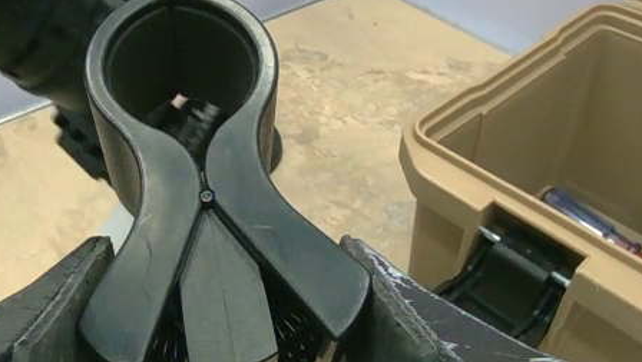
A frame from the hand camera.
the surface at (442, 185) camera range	33.3 cm
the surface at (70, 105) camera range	26.7 cm
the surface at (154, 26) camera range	15.3 cm
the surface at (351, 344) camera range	11.3 cm
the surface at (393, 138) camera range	63.4 cm
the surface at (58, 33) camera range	23.3 cm
